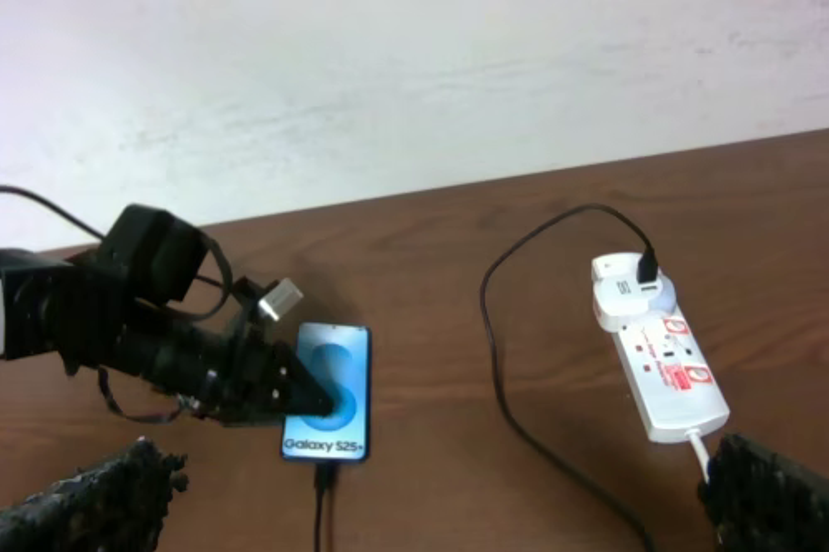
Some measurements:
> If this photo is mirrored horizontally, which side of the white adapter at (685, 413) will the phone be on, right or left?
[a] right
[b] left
a
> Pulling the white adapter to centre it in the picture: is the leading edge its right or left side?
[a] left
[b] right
a
